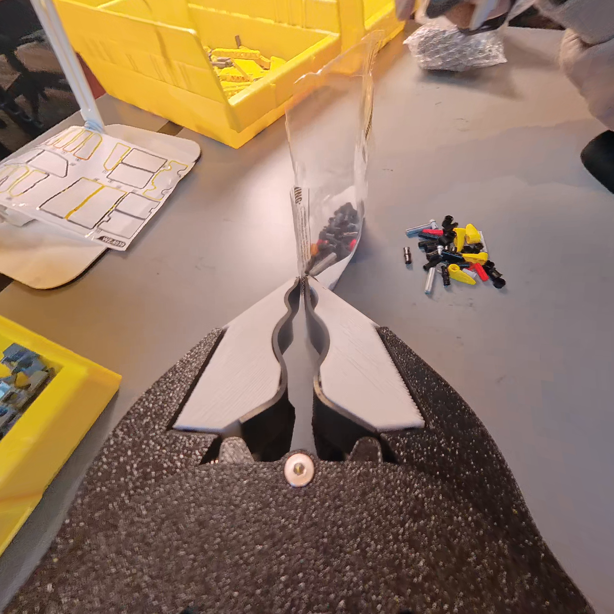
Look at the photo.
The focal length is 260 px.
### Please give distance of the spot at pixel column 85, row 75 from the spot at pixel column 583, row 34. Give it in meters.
0.638

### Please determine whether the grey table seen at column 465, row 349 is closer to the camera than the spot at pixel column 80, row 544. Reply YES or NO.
NO

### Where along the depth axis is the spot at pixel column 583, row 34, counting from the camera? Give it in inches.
7.1

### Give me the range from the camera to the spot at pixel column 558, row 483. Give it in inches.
5.5

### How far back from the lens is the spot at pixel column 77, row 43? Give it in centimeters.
31.4

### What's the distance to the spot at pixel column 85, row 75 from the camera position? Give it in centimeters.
42.4

